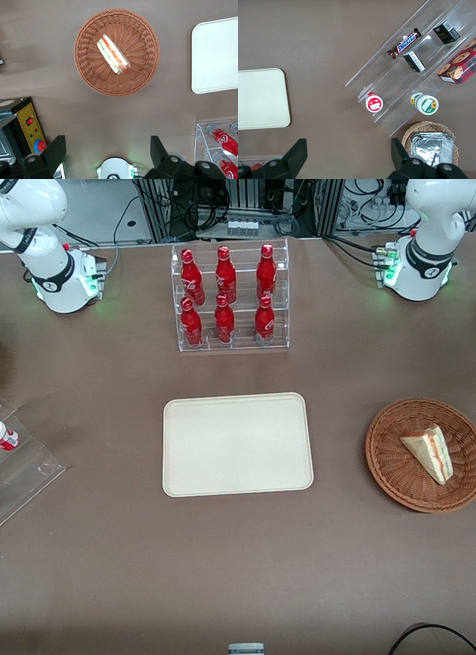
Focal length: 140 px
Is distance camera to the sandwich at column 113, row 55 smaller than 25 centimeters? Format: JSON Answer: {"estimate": false}
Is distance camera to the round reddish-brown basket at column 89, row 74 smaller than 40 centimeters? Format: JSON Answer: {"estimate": false}
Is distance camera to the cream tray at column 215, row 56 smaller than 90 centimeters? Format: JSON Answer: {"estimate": true}
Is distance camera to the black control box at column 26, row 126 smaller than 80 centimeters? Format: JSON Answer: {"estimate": true}
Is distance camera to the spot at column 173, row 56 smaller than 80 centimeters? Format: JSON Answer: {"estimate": true}
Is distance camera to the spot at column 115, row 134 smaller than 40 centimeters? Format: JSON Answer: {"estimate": false}
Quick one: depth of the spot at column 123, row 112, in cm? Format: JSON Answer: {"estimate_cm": 62.5}
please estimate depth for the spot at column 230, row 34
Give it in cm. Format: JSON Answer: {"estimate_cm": 51.5}
